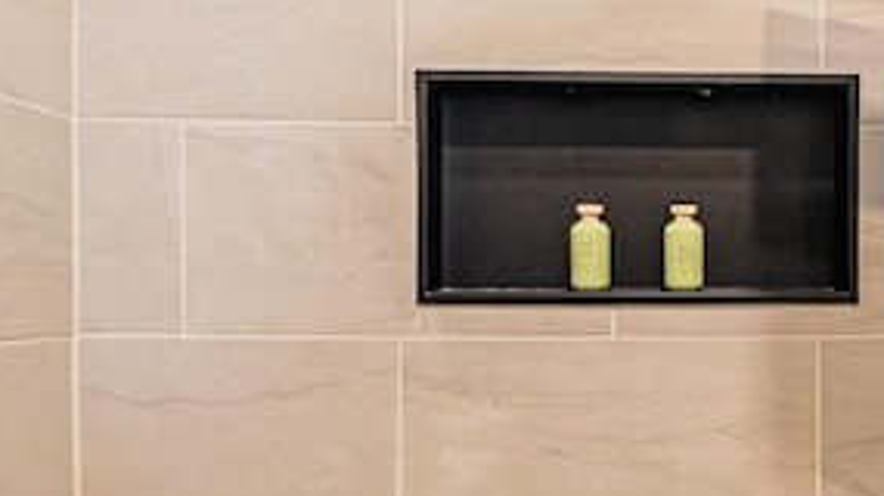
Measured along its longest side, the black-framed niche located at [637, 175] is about 0.62 m.
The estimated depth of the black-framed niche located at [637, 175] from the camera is 2.04 m.
